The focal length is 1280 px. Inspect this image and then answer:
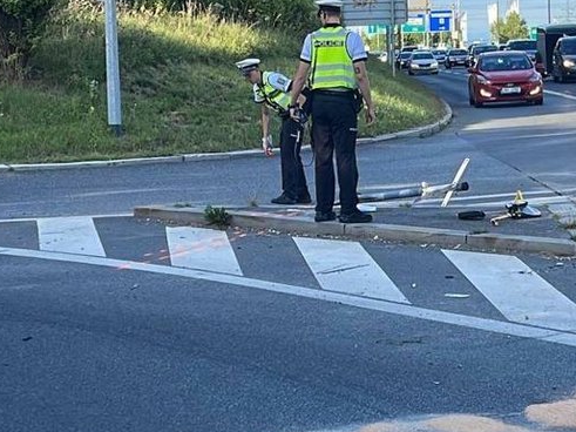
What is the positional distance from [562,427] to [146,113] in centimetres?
1912

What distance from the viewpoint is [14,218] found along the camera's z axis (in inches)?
549

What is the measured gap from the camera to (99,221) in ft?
44.1

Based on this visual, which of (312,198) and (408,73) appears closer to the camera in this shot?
(312,198)

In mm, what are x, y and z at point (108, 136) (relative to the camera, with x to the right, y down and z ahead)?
(-3140, -1391, 22690)

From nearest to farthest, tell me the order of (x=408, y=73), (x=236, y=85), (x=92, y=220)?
(x=92, y=220) < (x=236, y=85) < (x=408, y=73)

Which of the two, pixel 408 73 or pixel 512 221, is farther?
pixel 408 73

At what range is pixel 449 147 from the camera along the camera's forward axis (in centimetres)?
2298

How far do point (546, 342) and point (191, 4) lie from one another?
25.3 metres

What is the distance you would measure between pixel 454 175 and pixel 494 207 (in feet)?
13.7

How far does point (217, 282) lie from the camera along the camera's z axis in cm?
980

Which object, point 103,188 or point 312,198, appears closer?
point 312,198

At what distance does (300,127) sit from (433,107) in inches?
791

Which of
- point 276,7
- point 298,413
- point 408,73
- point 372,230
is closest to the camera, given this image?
point 298,413

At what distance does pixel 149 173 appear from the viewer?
64.0ft

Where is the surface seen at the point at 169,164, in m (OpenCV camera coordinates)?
(-1.92, -0.83, 21.00)

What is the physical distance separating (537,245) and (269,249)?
233cm

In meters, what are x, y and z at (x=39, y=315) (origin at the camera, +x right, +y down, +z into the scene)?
(-1.68, 0.67, 8.82)

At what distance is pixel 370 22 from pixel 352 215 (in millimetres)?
32706

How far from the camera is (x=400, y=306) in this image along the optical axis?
871cm

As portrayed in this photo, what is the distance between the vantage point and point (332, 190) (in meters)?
11.8

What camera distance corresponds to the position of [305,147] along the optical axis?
22.9m

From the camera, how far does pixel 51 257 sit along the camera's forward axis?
1127 centimetres
